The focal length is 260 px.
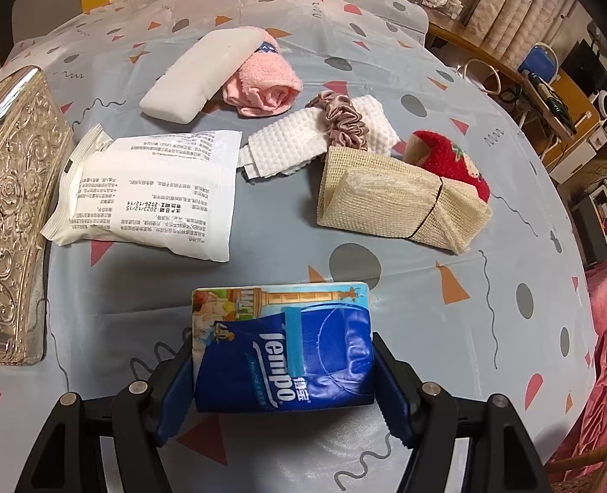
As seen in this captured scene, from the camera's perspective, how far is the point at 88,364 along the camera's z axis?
3.70 inches

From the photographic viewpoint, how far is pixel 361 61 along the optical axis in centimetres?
24.6

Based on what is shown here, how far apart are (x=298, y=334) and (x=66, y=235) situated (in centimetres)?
14.7

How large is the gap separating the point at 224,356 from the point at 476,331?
0.522 ft

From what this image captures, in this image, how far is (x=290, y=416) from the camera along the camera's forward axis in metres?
0.106

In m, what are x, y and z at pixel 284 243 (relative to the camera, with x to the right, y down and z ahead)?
(-0.010, -0.002, 0.143)

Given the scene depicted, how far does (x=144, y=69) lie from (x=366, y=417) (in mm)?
356

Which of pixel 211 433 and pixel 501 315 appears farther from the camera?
pixel 501 315

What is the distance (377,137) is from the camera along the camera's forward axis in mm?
151

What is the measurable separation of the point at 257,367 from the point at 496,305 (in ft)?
0.583

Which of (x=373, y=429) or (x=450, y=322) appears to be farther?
(x=450, y=322)

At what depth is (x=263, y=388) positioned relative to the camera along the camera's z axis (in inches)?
3.20

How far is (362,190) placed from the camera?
120 mm

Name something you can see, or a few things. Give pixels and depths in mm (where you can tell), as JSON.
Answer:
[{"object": "white waffle cloth", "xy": [289, 146], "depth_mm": 149}, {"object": "blue Tempo tissue pack", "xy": [285, 350], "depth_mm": 87}, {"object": "beige mesh bag", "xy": [391, 201]}, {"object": "white sponge", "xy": [201, 78], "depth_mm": 145}, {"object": "mauve scrunchie", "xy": [342, 119], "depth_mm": 144}, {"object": "red strawberry plush", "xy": [451, 159], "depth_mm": 135}]

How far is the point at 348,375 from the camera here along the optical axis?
0.086 m

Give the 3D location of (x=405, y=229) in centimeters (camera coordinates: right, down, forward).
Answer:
(6.2, -1.1, 14.9)

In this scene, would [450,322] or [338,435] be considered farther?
[450,322]

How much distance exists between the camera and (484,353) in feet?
0.449
